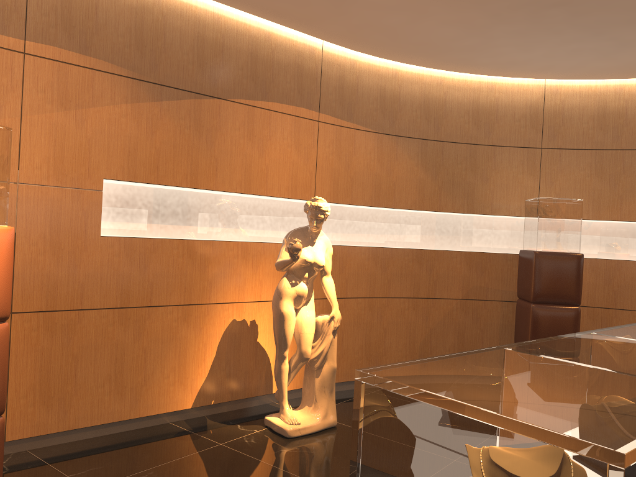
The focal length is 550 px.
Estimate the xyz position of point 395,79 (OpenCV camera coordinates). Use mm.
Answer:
(796, -1626, 5622)

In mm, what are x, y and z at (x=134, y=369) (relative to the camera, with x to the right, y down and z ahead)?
(-1359, 972, 4077)

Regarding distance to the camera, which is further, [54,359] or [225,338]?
[225,338]

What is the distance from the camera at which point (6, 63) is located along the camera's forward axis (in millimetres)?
3454

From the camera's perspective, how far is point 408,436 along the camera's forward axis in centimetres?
118

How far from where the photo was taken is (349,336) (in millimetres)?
5459

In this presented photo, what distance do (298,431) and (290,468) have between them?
56 cm

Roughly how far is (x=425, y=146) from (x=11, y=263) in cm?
415

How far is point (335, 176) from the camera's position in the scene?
5.29 m

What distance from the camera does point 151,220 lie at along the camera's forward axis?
13.5 feet

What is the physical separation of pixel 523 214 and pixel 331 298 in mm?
2706

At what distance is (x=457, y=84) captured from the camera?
19.2ft

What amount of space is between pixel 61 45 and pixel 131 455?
2776mm

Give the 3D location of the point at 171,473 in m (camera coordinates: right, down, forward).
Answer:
(-0.91, 1.47, 3.44)

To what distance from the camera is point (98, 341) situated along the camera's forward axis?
12.8ft

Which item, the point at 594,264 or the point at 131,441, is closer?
the point at 131,441

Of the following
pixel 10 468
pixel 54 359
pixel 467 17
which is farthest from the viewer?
pixel 467 17

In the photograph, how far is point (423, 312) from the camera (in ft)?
19.0

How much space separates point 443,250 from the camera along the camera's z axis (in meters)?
5.85

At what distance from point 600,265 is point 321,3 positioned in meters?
3.94

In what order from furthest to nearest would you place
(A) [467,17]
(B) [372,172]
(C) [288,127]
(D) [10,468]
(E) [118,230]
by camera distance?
(B) [372,172] → (C) [288,127] → (A) [467,17] → (E) [118,230] → (D) [10,468]

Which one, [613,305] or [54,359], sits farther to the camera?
[613,305]

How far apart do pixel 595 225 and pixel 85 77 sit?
506 centimetres
